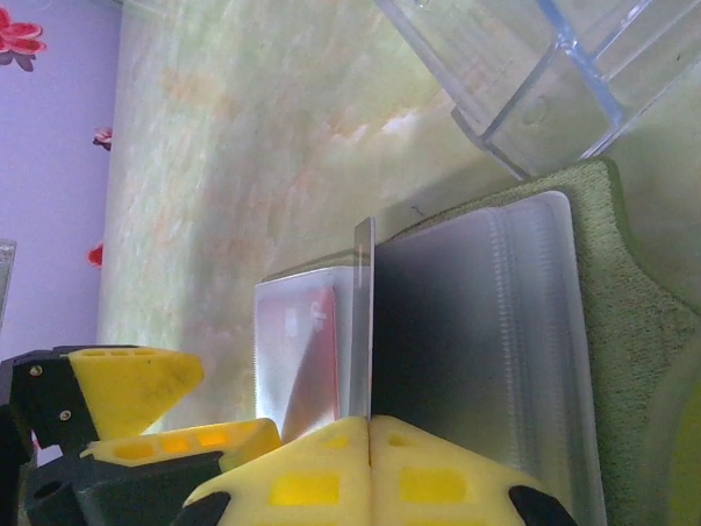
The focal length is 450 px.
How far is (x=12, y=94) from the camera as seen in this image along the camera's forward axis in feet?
1.99

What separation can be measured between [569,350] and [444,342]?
0.03 m

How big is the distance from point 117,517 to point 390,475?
8.8 cm

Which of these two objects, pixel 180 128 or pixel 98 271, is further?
pixel 98 271

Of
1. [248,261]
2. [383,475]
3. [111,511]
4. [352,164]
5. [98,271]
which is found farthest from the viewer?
[98,271]

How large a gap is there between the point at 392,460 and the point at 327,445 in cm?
1.2

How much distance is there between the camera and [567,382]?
8.7cm

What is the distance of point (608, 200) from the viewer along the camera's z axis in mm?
88

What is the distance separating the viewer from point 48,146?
62.5 centimetres

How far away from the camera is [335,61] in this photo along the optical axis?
0.593 feet

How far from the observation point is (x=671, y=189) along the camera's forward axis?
3.26 inches

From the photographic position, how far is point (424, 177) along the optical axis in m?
0.14

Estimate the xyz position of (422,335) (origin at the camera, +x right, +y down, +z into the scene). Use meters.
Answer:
(0.019, 0.019, 0.118)

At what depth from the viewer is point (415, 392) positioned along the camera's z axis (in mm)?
117

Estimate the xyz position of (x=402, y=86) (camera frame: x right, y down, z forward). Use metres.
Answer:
(0.017, -0.057, 0.147)

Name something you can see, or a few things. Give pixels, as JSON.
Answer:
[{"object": "thin card", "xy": [364, 322]}]

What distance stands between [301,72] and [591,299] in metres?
0.16

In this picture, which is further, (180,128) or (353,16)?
(180,128)
